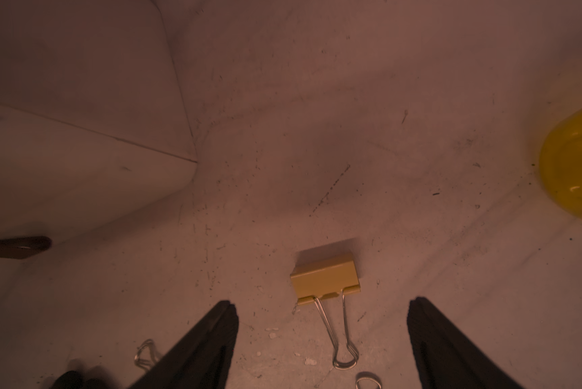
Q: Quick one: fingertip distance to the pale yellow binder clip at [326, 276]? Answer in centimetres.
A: It's 8.5cm.
